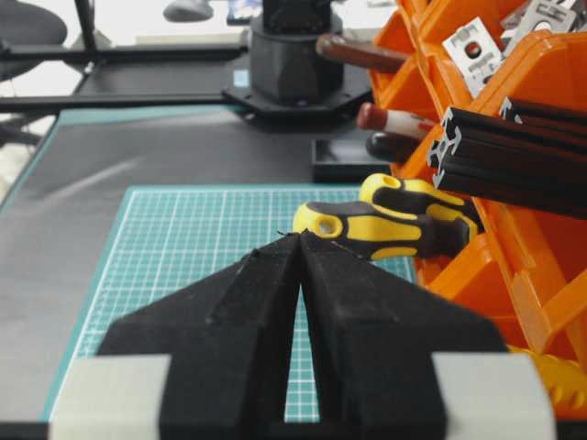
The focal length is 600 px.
the spot at <304, 198> vs the spot at <526, 149> nearer camera:
the spot at <526, 149>
the spot at <128, 61> depth from viewpoint:
88.0 centimetres
the spot at <257, 53> rearward offset from the spot at <540, 293>:
57.2 centimetres
the spot at <48, 335> z distance from camera:
48.5 centimetres
